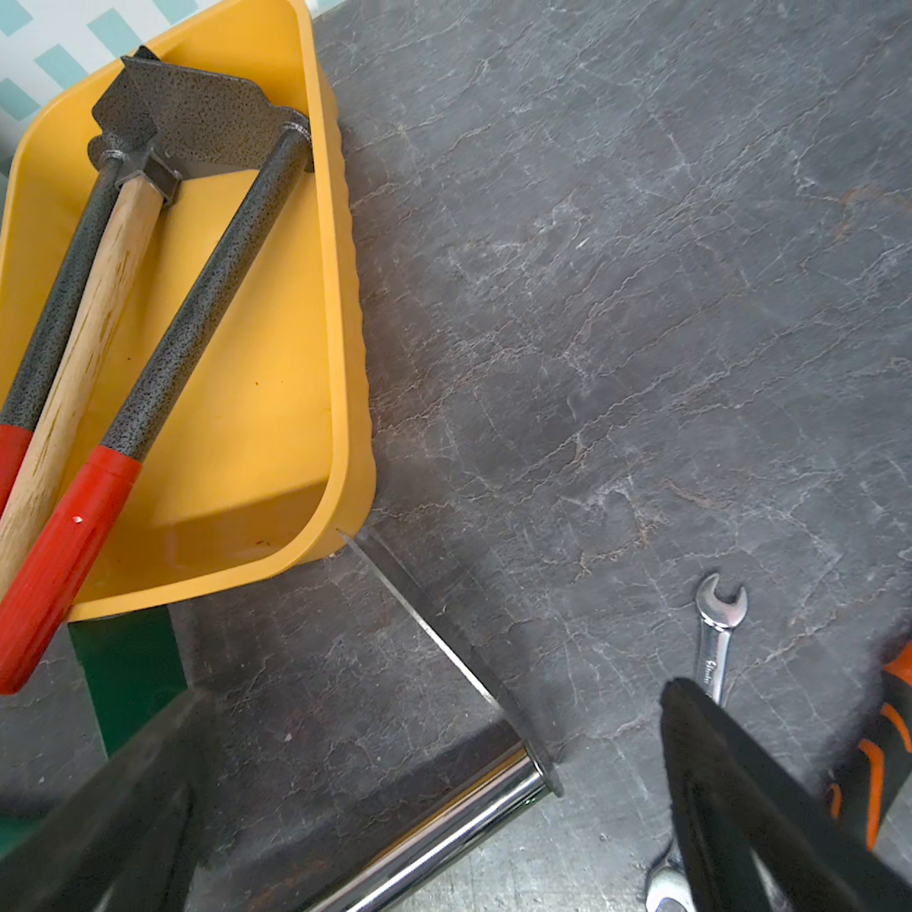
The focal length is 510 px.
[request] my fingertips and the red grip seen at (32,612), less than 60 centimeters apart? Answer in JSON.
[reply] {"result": true}
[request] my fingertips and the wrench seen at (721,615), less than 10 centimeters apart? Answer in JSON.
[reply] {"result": false}
